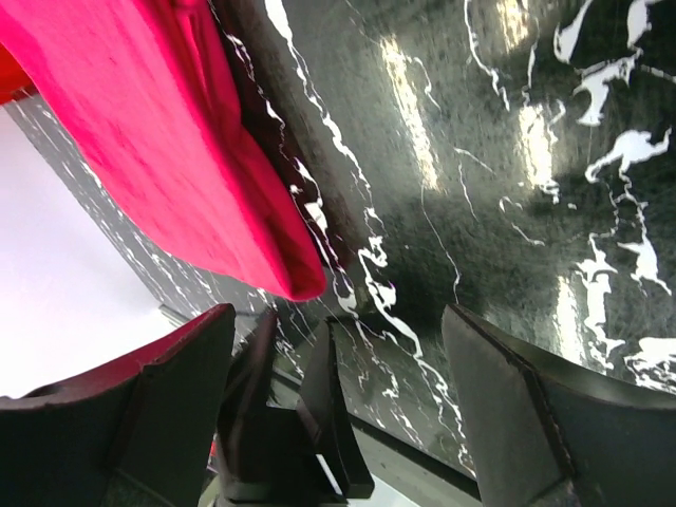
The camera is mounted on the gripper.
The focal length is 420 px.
Seen from the camera, the spot at (386, 419) lies at a depth of 15 inches.
Of the spot at (190, 490) and the spot at (532, 475), the more remote from the camera is the spot at (190, 490).
The distance between the lens and the spot at (377, 289) is 10 inches.
